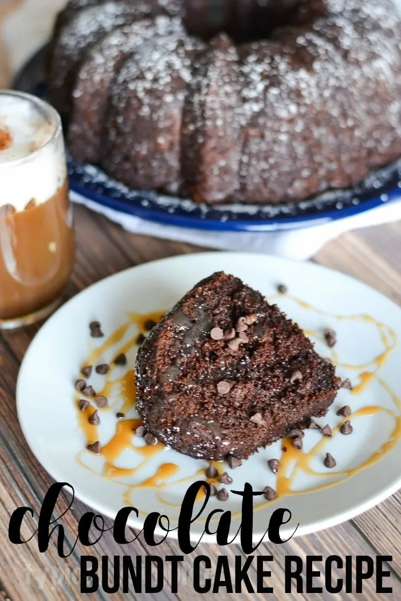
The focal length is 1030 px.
| front-most of point x=181, y=408, point x=0, y=362 | point x=181, y=408 |
| estimated depth of the chocolate bundt cake at x=229, y=373 | 482 mm |
| distance camera to point x=244, y=202 | 619 mm |
| Euclidean point x=112, y=140–the chocolate bundt cake at x=229, y=373 | 205 mm |
| measured depth of point x=112, y=140 | 624 mm |
